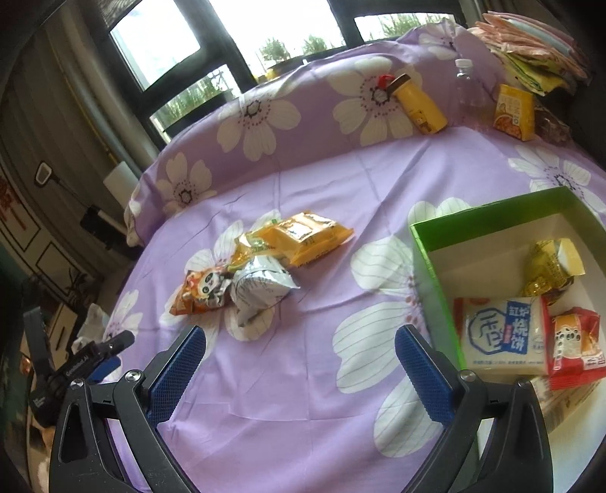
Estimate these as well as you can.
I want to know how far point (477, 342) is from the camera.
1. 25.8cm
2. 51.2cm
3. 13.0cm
3
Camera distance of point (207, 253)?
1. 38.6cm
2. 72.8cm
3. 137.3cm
1
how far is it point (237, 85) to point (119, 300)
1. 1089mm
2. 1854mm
1
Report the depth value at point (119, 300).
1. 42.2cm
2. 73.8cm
1
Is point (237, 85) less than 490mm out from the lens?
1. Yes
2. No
2
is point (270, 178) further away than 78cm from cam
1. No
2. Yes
1
